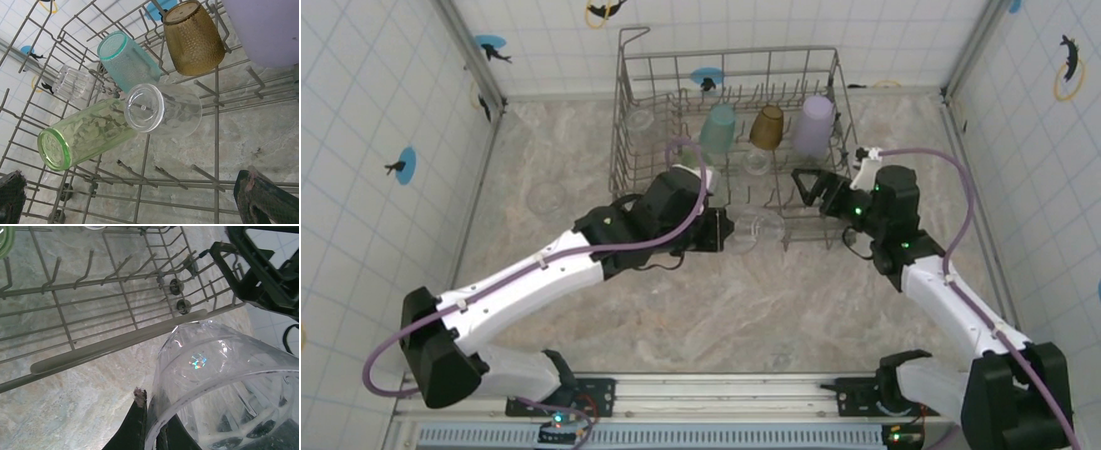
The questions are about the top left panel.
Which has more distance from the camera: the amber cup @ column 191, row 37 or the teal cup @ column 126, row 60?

the teal cup

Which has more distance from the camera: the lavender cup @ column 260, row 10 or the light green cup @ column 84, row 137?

the light green cup

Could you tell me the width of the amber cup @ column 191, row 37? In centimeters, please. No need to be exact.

7 cm

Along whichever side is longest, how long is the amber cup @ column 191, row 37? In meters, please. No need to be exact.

0.10 m

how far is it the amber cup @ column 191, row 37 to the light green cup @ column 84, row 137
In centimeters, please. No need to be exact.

19 cm

